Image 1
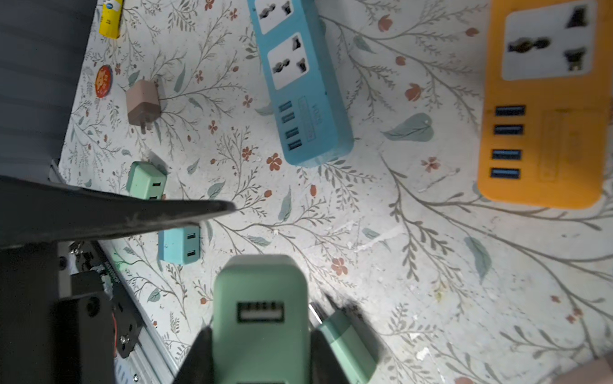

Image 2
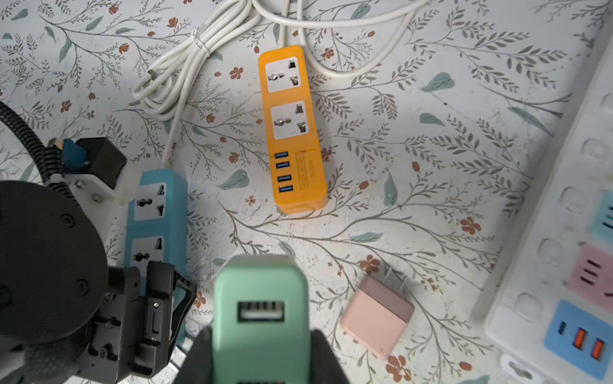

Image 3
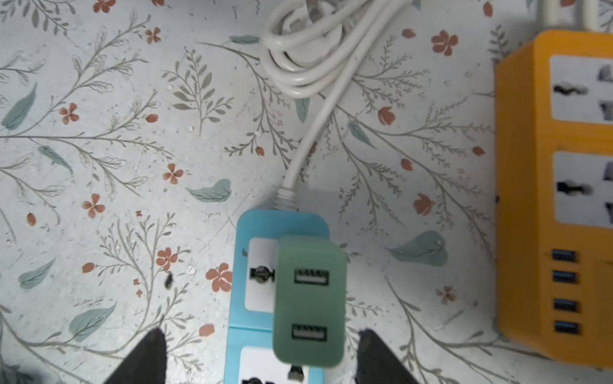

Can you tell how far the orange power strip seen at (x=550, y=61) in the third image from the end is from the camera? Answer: 7 inches
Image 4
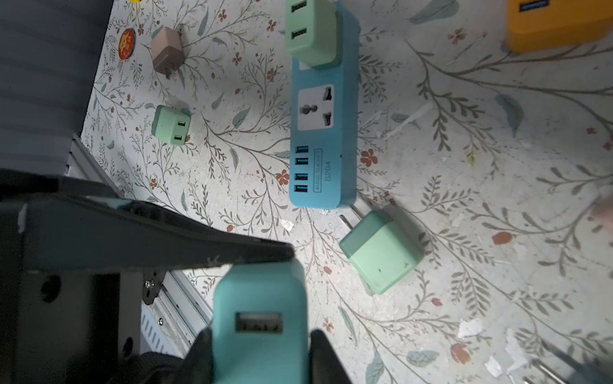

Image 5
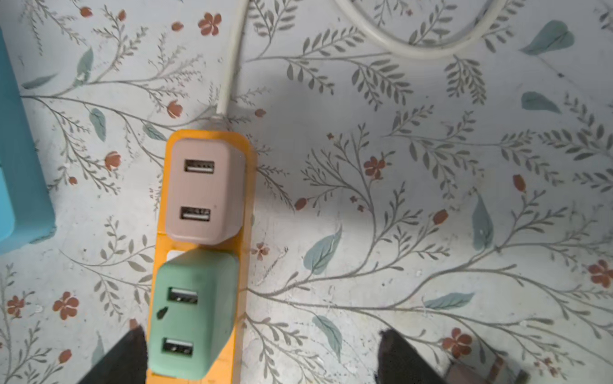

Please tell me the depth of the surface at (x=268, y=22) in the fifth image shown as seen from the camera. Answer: 8 inches
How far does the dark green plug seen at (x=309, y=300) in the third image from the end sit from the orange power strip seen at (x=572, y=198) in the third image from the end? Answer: 6 inches
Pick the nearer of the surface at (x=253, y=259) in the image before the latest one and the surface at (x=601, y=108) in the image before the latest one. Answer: the surface at (x=253, y=259) in the image before the latest one
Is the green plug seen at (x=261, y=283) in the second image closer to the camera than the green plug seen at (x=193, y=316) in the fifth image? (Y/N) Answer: Y
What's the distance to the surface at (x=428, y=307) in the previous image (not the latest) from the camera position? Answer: 10 inches
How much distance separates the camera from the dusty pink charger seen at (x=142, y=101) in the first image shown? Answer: 14 inches
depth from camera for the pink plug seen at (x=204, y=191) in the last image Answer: 5 inches
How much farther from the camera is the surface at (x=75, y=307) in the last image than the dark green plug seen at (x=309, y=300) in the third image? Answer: 3 inches
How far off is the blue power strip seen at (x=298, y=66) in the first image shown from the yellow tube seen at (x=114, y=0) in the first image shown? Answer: 14 inches
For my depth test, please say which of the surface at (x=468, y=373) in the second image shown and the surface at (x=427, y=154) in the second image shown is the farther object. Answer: the surface at (x=427, y=154) in the second image shown
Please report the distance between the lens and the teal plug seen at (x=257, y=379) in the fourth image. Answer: 3 inches
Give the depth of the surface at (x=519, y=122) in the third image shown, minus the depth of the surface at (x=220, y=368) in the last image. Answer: 1 inch
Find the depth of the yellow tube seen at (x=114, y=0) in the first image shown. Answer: 16 inches
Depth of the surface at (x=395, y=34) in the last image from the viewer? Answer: 8 inches
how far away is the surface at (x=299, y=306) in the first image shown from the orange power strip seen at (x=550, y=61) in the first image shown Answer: 7 inches
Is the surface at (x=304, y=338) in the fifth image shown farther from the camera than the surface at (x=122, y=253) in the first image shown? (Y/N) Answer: N
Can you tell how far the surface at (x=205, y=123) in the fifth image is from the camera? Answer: 8 inches
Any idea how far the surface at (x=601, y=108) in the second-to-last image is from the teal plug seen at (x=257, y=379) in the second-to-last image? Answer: 9 inches
